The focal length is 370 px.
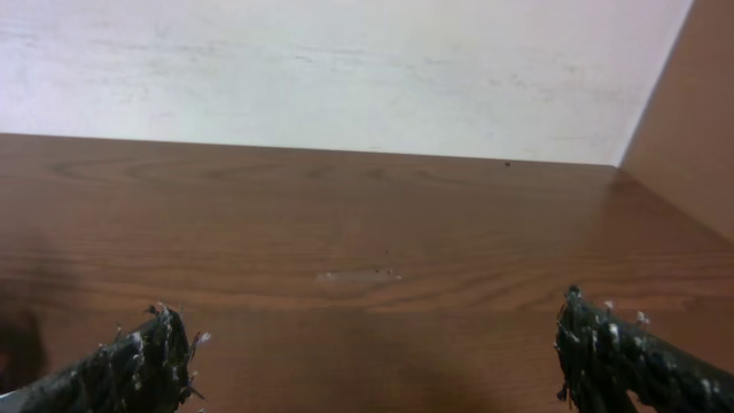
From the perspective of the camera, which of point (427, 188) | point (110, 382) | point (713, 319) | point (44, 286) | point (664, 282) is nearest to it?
point (110, 382)

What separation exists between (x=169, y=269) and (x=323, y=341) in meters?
0.164

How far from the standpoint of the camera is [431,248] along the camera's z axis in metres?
0.409

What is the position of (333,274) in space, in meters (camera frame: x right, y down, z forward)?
(-0.029, 0.067, 0.357)

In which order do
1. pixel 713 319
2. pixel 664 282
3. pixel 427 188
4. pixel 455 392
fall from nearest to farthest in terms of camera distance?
pixel 455 392
pixel 713 319
pixel 664 282
pixel 427 188

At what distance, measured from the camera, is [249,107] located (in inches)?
21.89

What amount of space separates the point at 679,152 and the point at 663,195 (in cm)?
7.0

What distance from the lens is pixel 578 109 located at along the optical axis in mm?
623

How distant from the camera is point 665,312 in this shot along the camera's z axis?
1.168ft

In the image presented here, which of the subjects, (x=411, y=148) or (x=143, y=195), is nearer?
(x=143, y=195)

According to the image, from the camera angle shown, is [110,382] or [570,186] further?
[570,186]

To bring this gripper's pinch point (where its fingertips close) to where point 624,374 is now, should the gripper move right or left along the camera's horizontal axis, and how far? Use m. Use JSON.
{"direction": "right", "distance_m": 0.048}

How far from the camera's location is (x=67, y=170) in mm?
476

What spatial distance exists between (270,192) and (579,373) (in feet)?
1.429

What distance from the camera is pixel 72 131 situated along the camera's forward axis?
0.555 meters

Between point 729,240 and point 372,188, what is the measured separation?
48.0 centimetres

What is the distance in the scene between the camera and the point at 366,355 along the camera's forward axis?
0.283 meters

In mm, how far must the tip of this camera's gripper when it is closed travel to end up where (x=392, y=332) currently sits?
222

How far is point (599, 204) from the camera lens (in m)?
0.543

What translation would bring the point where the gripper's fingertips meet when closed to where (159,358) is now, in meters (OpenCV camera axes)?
(-0.046, 0.000, -0.011)

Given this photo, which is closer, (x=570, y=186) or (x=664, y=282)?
(x=664, y=282)

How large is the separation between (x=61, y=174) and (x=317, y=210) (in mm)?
328

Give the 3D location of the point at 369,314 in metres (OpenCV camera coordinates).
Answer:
(0.005, 0.094, 0.318)

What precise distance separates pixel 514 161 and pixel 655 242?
0.246 metres

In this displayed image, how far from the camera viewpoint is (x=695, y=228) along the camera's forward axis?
507 millimetres

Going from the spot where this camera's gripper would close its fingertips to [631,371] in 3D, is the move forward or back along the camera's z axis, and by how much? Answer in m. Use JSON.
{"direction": "back", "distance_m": 0.028}

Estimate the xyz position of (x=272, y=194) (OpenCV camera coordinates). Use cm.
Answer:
(-11.6, -1.3, 47.3)
